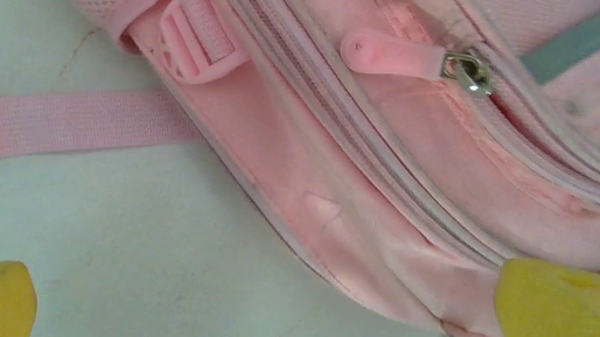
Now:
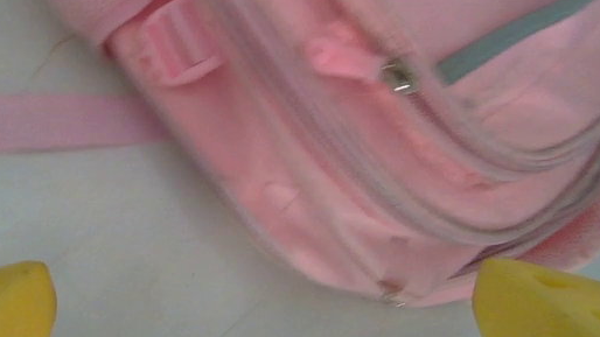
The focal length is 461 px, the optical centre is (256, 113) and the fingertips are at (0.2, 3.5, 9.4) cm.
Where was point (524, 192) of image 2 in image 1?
out of view
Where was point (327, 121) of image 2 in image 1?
[370, 129]
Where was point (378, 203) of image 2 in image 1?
[434, 230]
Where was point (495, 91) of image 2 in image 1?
out of view
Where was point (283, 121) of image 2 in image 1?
[318, 127]
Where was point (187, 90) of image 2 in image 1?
[213, 88]
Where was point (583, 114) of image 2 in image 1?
out of view
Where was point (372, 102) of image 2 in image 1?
[436, 103]
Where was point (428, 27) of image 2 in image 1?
[517, 1]
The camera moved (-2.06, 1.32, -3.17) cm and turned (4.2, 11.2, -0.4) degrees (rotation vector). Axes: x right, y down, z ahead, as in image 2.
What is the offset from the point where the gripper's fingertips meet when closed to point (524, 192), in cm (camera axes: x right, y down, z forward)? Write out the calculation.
In image 1: out of view, so can't triangulate
Estimated depth ≈ 20.1 cm
Right of the camera ≈ 11.9 cm
Down from the camera ≈ 3.5 cm
From the fingertips = (right, down, depth) - fingertips = (11.9, 3.5, 20.1) - (0.2, 3.5, 9.4) = (11.7, 0.0, 10.7) cm
Between the fingers? no
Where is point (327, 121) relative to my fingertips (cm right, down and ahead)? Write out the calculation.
In image 1: (370, 129)
Lens distortion: small
Without the rotation = (370, 129) rotated by (-4.2, -11.2, 0.4) degrees = (278, 163)
Parallax in x = 278 - 327 = -49 px
Pixels from centre = 278 - 256 = 22 px
Depth = (focal length · move right - pixels from centre · move ahead) / parallax = (461 · (-2.06) - 22 · (-3.17)) / (-49) = (-949.66 - (-69.74)) / (-49) = -879.92 / (-49) = 18.0 cm
Right of the camera = (x - centre x) · depth / focal length = (327 - 256) · 18.0 / 461 = 2.8 cm
Down from the camera = (y - centre y) · depth / focal length = (121 - 113) · 18.0 / 461 = 0.3 cm
From the fingertips = (right, down, depth) - fingertips = (2.8, 0.3, 18.0) - (0.2, 3.5, 9.4) = (2.6, -3.2, 8.6) cm
Between the fingers? no
